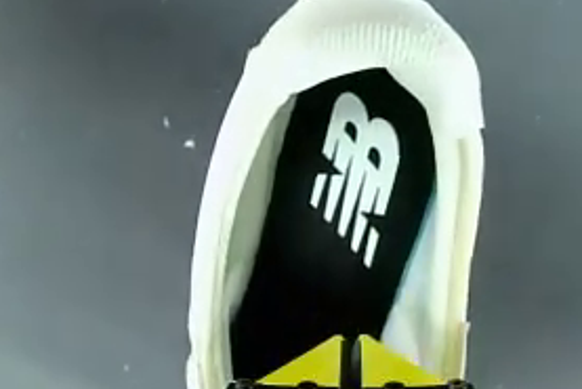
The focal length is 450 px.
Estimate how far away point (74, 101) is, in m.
0.184
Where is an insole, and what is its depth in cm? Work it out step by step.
Position in the image: (354, 183)
Edges: (268, 212), (410, 251)
Apparent size = √((410 − 268)² + (251 − 212)²) = 147 px
Real size ≈ 5.3 cm
Distance from the camera = focal length × real size ÷ apparent size = 450 × 5.3 ÷ 147 = 16.2 cm
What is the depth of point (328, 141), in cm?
15.7
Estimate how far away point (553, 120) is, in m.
0.208
